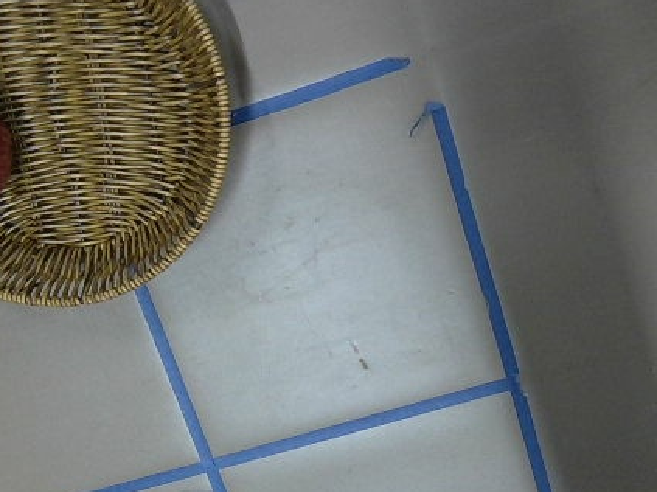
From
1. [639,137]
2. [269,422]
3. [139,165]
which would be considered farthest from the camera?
[269,422]

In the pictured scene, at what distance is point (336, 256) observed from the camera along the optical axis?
0.504 m

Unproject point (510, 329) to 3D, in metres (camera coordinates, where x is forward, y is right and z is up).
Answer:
(0.500, 0.127, -0.059)

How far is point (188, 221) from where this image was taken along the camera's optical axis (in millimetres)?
478

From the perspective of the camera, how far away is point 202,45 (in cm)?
44.8

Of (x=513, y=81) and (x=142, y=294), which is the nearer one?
(x=513, y=81)

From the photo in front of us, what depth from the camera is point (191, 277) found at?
51.9cm

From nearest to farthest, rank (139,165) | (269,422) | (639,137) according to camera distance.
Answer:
(639,137) < (139,165) < (269,422)

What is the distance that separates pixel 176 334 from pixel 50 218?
0.386 feet

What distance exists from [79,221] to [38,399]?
0.146 metres

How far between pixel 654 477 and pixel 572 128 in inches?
10.30

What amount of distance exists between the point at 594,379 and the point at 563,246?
10.0 centimetres

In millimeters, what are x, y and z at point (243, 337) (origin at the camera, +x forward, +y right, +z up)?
(524, -61, -66)

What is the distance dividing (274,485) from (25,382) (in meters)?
0.200

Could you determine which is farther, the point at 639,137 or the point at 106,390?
the point at 106,390

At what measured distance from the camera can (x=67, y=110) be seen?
1.634ft

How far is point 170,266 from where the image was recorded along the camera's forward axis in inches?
20.44

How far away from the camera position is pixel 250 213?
19.86 inches

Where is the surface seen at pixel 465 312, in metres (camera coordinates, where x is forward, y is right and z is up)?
(0.501, 0.095, -0.047)

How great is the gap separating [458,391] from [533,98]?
0.687 feet

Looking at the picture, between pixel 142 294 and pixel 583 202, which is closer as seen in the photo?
pixel 583 202

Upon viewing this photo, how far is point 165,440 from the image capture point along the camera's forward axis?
1.797ft

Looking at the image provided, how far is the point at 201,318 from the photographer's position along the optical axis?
52.5cm
